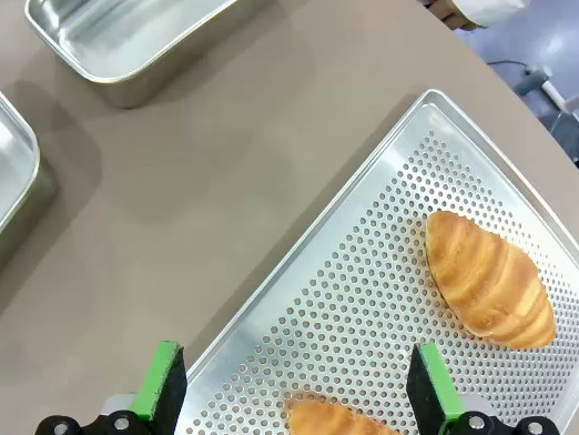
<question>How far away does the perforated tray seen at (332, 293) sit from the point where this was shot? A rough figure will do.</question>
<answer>Roughly 27 cm</answer>
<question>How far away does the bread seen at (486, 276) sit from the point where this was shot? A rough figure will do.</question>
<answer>Roughly 25 cm</answer>
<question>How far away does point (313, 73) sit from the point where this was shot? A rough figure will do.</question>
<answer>Roughly 30 cm</answer>
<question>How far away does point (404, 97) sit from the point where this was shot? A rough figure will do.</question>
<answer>Roughly 31 cm</answer>
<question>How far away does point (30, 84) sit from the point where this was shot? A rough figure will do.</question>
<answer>Roughly 26 cm</answer>
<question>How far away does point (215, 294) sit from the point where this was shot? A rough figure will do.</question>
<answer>Roughly 26 cm</answer>
